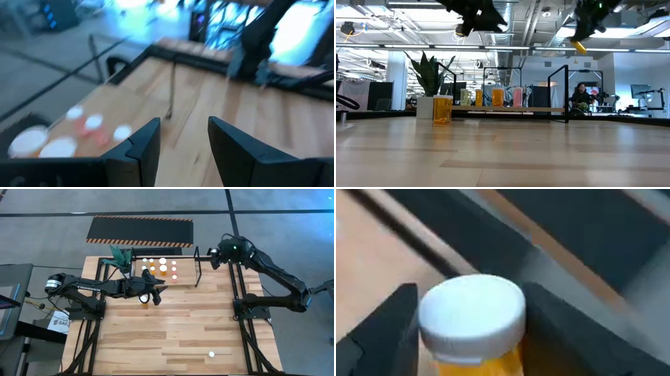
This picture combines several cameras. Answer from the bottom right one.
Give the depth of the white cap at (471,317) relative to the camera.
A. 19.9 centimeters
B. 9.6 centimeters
B
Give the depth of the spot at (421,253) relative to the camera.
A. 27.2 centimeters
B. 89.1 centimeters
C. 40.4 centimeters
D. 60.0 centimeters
C
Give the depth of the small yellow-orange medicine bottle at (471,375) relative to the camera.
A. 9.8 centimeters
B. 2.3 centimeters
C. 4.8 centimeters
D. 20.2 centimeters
A
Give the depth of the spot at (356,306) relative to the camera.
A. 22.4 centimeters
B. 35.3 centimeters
B
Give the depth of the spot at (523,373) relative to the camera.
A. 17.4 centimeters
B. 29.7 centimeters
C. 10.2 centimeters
C
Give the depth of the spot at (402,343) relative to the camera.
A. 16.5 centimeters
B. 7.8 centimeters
B
